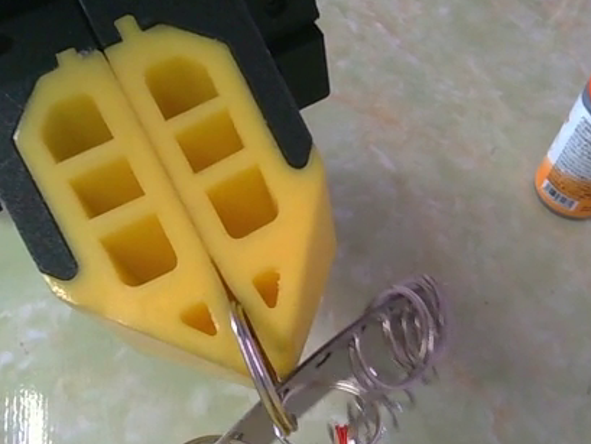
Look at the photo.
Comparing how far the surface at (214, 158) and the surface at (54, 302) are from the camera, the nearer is the surface at (214, 158).
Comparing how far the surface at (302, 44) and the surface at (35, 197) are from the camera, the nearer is the surface at (35, 197).
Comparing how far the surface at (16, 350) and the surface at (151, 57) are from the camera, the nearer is the surface at (151, 57).
